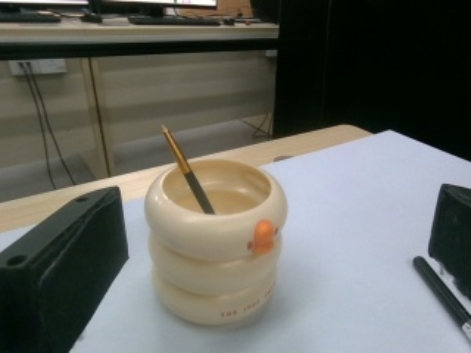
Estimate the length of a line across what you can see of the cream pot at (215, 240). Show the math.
Real size ≈ 12.4 cm
Edge pixels: (215, 159), (215, 324)
Size in the image = 324 - 159 = 165 px
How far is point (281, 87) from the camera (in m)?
1.414
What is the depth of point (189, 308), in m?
0.226
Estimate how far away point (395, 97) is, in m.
1.209
